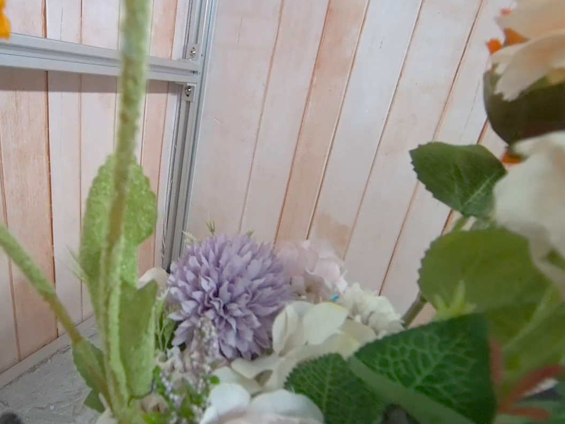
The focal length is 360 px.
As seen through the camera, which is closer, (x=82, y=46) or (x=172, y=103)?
(x=82, y=46)

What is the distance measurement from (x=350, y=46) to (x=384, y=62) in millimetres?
54

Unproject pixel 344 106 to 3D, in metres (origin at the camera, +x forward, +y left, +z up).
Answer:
(0.605, -0.089, 0.153)

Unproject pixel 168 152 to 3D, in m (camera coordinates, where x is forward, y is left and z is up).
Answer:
(0.662, 0.222, 0.107)

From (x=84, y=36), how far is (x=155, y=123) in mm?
195

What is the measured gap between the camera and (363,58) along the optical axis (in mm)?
583

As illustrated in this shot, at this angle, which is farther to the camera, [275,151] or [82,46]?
[275,151]

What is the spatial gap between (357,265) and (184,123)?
390mm

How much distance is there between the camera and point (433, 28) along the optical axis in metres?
0.55

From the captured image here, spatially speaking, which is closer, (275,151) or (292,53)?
(292,53)

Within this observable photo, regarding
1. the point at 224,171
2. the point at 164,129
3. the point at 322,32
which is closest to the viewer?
the point at 322,32

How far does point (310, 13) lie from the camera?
588mm

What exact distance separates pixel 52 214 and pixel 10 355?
0.19 m

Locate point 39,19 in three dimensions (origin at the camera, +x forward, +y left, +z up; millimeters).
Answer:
(369, 280, 211)

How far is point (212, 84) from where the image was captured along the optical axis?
0.66 m

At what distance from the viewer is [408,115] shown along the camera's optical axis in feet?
1.92

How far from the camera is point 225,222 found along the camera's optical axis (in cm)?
71.2

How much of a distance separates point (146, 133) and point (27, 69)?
23.4cm

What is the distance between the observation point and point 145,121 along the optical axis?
58.3 cm

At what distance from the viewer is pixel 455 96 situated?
56.5 cm

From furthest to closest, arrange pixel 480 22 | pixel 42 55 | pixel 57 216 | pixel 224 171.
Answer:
pixel 224 171
pixel 480 22
pixel 57 216
pixel 42 55

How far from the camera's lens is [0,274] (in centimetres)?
38.8

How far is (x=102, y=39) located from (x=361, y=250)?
50.6 centimetres
